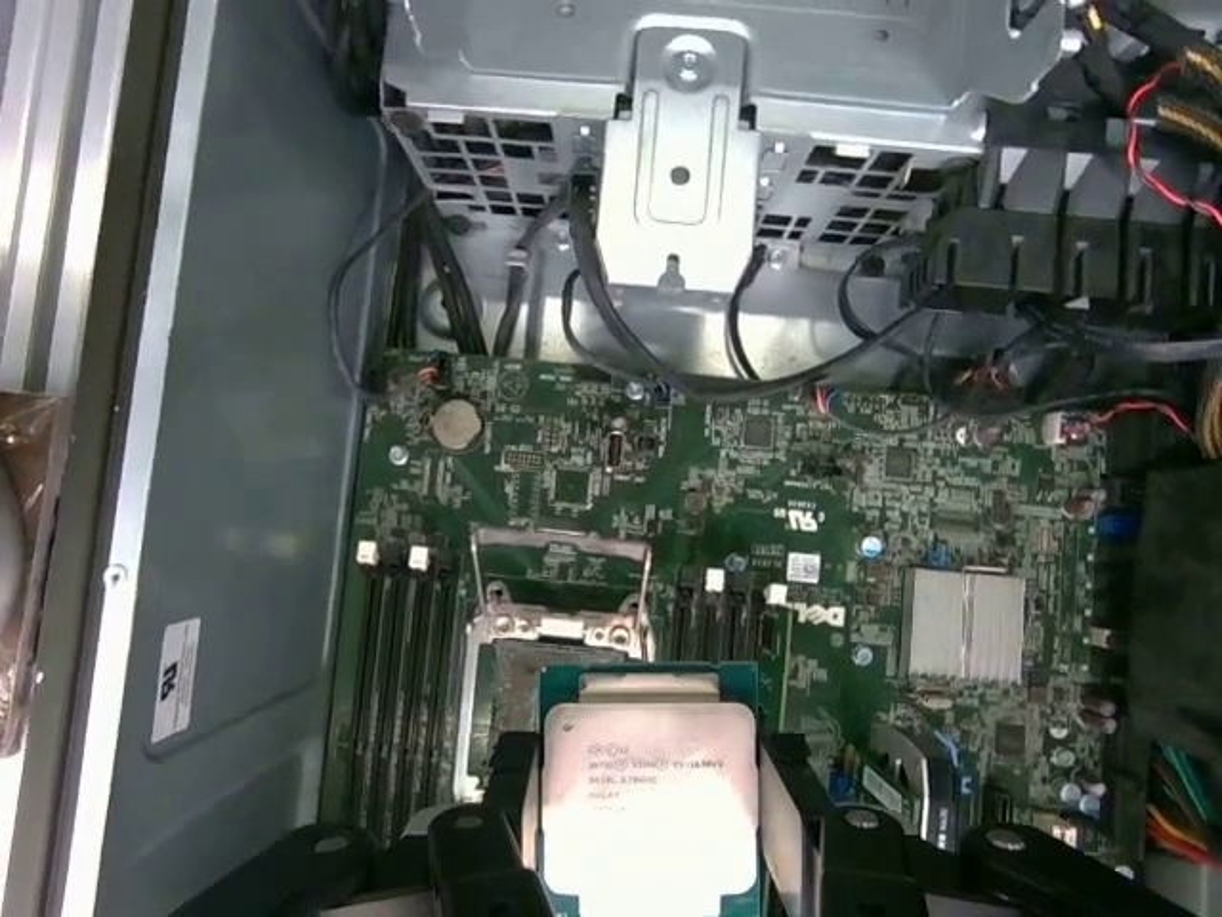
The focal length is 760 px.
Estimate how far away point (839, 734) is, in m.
0.300
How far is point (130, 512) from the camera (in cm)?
16.2
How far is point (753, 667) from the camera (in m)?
0.163
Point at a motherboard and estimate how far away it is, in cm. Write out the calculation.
Location: (554, 514)
Opposite edges: (343, 594), (1089, 627)
Apparent size = √((1089 − 343)² + (627 − 594)²) = 747 px
Actual size ≈ 30.1 cm
Depth = focal length × actual size ÷ apparent size = 760 × 30.1 ÷ 747 = 30.6 cm
